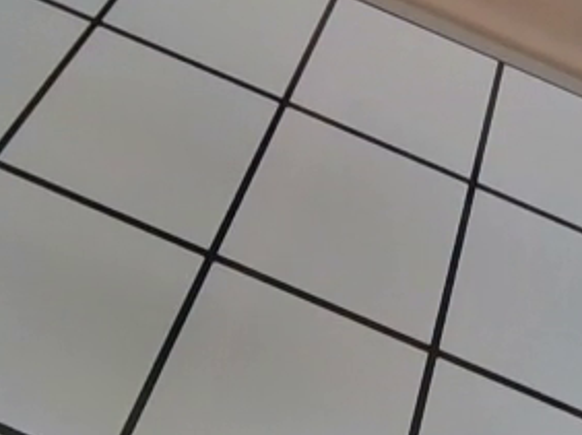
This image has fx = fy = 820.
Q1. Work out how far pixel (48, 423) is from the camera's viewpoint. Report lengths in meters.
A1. 0.278 m

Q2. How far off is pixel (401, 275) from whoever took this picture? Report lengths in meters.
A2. 0.356 m

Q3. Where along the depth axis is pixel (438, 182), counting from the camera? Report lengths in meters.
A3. 0.396 m

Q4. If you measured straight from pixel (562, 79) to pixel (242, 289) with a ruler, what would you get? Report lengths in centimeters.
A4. 24.6 cm

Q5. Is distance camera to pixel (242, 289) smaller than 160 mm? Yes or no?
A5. No

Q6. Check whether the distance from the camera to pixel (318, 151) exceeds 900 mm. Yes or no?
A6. No

